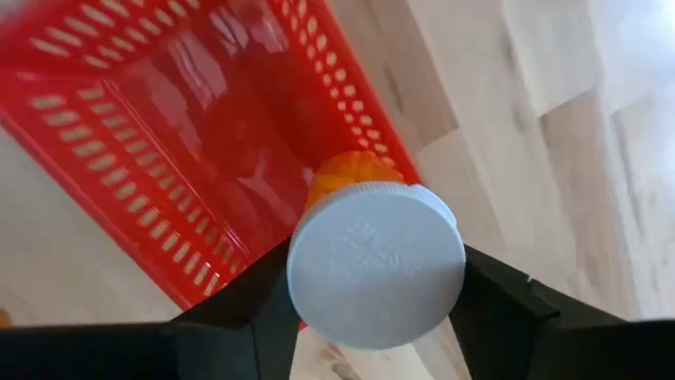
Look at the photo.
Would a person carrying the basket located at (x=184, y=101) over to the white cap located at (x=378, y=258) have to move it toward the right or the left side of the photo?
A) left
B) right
B
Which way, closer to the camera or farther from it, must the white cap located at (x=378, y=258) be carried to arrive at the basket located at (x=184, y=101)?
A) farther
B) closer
A
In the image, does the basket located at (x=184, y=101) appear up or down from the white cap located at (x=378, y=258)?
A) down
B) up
B
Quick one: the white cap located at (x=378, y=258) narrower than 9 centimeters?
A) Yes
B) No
A
